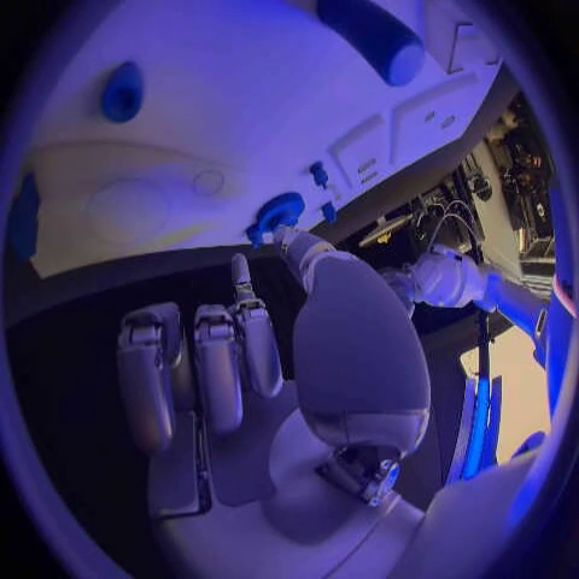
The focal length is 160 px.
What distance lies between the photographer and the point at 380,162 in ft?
0.52

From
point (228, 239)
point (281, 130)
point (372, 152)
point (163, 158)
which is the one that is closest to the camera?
point (163, 158)

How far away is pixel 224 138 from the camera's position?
78mm

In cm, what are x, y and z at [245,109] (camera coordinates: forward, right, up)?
(6.6, -2.1, 7.8)

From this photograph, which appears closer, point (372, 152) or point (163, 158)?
point (163, 158)

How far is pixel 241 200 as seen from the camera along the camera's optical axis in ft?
0.48

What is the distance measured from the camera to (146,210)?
88 mm

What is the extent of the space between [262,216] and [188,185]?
0.09 meters

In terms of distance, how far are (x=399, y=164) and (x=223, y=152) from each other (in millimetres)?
250

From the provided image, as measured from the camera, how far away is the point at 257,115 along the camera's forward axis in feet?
0.24

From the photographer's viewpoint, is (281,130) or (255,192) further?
(255,192)

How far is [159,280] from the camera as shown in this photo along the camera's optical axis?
20.8 centimetres

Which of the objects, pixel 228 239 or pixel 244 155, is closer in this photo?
pixel 244 155

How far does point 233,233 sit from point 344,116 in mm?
158

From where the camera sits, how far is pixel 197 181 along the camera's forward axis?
97 mm

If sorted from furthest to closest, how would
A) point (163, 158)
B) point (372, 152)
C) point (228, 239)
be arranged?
point (228, 239) > point (372, 152) > point (163, 158)

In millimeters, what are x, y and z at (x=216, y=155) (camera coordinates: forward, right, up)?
(86, -44, 69)

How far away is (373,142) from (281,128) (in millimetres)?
98

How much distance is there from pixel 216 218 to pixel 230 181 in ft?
0.15

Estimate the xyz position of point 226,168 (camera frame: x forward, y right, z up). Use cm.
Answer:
(10.0, -4.2, 7.0)

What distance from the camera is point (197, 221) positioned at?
0.445ft

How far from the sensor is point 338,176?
0.573ft

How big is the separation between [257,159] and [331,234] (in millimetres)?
409
